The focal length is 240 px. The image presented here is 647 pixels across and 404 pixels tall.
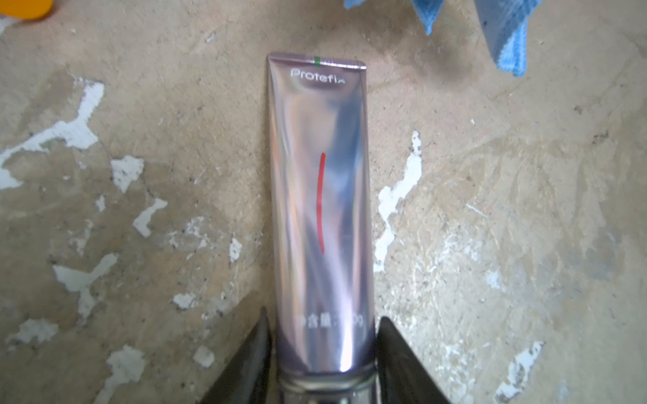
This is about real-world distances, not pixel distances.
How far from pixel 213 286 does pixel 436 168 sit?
123 mm

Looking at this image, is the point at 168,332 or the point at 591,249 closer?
the point at 168,332

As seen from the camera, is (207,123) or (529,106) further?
(529,106)

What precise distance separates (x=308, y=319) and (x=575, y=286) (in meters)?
0.14

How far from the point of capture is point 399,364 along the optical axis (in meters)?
0.07

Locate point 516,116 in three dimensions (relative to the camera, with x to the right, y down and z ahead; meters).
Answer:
(0.120, -0.050, 0.148)

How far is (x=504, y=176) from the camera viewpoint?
0.14 meters

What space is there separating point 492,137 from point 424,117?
4.3 centimetres

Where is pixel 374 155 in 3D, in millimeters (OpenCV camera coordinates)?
(27, -23, 128)

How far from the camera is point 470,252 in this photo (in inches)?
4.84

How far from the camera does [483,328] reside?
0.379ft

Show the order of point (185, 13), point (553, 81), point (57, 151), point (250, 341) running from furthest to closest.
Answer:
point (553, 81) → point (185, 13) → point (57, 151) → point (250, 341)

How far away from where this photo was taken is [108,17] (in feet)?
0.41

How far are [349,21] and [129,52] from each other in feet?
0.40

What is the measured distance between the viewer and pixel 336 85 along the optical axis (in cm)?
11.9

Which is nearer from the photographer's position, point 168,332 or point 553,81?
point 168,332

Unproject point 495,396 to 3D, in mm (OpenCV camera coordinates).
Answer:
(77, 82, 109)

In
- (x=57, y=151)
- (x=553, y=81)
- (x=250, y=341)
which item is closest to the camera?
(x=250, y=341)

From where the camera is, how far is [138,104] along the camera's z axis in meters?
0.12

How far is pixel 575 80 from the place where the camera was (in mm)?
162

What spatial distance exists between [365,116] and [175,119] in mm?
94

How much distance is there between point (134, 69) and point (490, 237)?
0.20 meters

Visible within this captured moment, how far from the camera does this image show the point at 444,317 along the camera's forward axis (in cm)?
11.4
